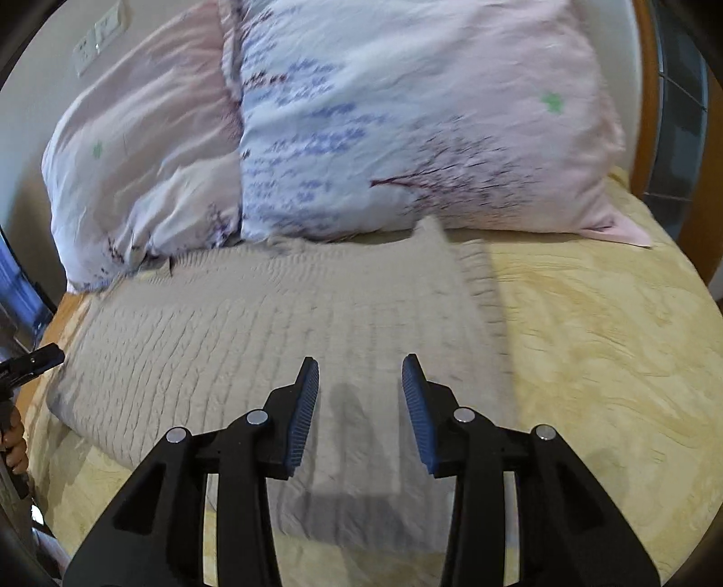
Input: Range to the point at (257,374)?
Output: around 153 mm
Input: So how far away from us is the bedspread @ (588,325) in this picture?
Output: around 156 mm
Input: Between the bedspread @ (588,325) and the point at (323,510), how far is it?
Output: around 210 mm
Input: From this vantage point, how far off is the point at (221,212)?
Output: around 282 mm
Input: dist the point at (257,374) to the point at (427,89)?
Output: around 234 mm
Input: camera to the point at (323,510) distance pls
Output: around 99 mm
